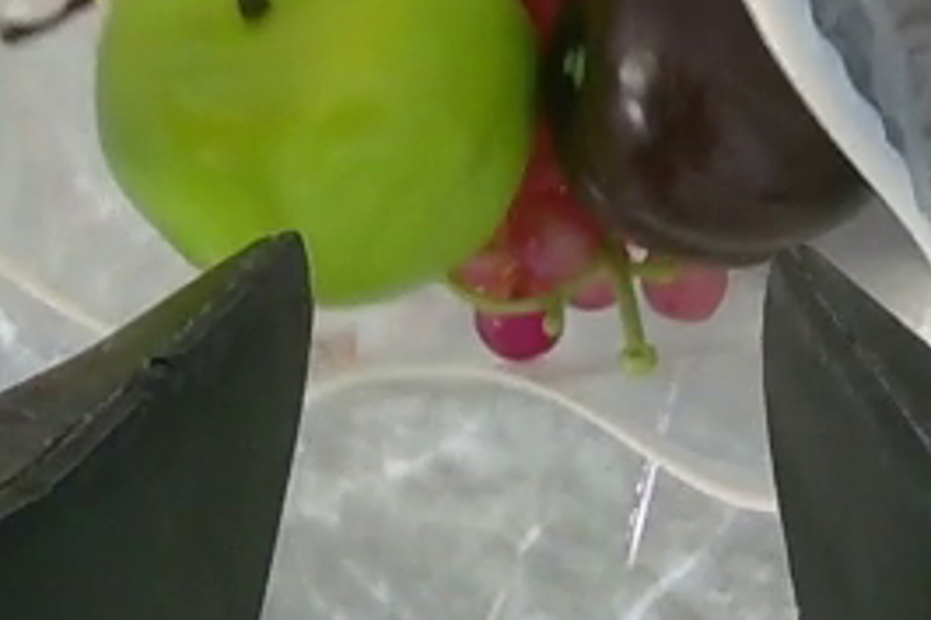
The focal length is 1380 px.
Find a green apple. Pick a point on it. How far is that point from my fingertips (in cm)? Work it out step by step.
Where the fingertips would meet: pixel (527, 279), depth ≈ 14.9 cm
Green apple: pixel (320, 36), depth ≈ 22.5 cm
Ahead = object depth − fingertip depth = 22.5 − 14.9 = 7.6 cm
Right of the fingertips ≈ -3.7 cm
Down from the fingertips ≈ -3.0 cm
Straight-line distance = √(ahead² + right² + down²) = √(7.6² + (-3.7)² + (-3.0)²) = 9.0 cm
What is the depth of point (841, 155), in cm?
25.2
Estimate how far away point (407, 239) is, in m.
0.235
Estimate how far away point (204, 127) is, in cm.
22.4
